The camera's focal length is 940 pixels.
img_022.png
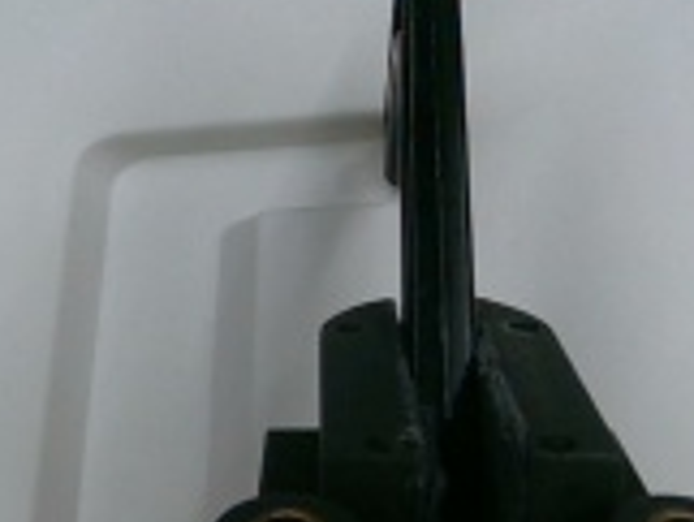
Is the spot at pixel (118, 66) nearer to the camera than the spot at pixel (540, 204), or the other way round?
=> spot at pixel (540, 204)
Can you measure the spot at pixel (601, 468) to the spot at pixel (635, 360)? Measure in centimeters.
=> 5
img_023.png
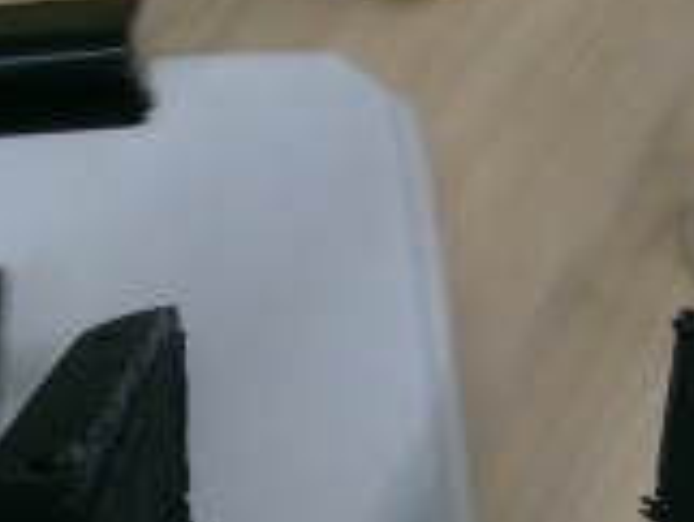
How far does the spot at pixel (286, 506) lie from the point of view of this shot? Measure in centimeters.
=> 16
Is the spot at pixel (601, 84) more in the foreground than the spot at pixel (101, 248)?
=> no
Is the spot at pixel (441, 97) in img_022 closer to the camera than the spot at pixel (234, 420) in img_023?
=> yes
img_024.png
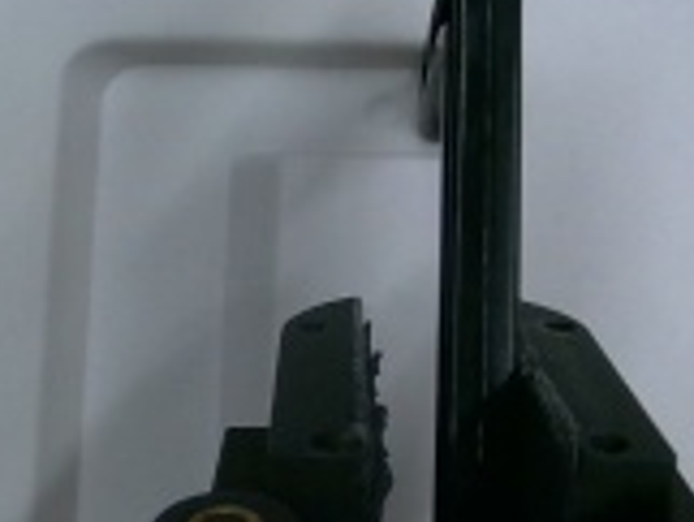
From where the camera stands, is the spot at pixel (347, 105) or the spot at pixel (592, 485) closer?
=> spot at pixel (592, 485)
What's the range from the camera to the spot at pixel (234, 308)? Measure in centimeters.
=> 15
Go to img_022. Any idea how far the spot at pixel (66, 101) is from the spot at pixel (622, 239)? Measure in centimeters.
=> 9
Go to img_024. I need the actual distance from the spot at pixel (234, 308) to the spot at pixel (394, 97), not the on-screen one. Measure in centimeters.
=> 4
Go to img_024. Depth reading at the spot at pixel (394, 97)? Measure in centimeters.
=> 15
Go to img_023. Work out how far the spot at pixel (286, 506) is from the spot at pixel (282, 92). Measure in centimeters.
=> 8
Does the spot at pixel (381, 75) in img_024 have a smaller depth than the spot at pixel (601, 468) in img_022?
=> no
